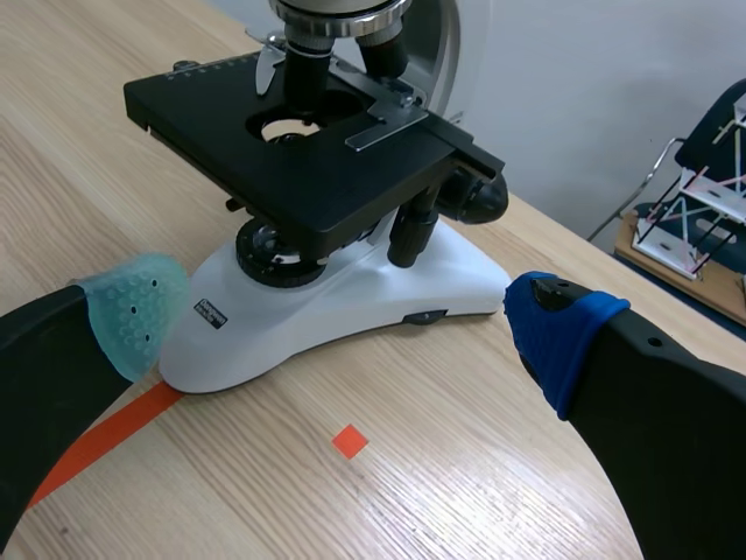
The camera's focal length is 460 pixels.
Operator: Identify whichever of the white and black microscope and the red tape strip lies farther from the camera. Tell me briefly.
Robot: The more distant is the red tape strip.
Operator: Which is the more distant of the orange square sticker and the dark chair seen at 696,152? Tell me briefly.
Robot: I think the dark chair.
